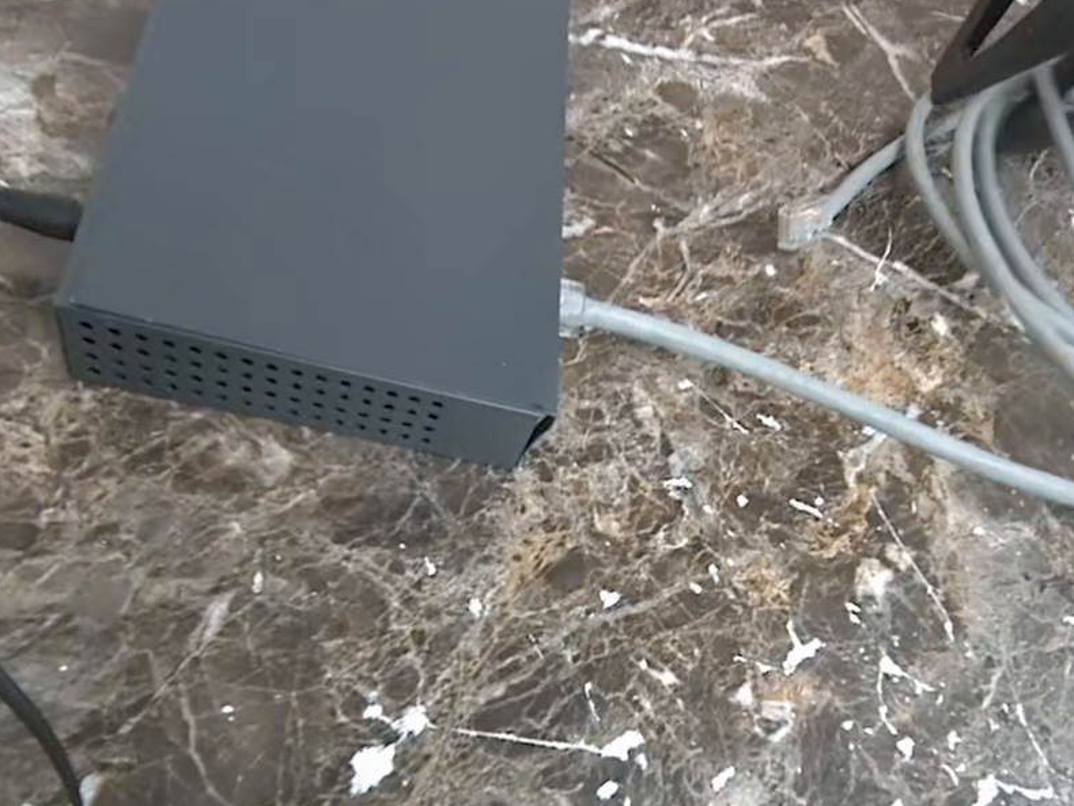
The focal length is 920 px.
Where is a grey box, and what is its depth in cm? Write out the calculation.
Position in the image: (313, 271)
Edge pixels: (123, 98), (562, 189)
Apparent size = sqrt((562 - 123)^2 + (189 - 98)^2) = 448 px
Actual size ≈ 10.1 cm
Depth = focal length * actual size / apparent size = 920 * 10.1 / 448 = 20.7 cm
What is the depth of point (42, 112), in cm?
22.1
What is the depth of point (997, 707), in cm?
25.8
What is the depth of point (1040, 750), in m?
0.258
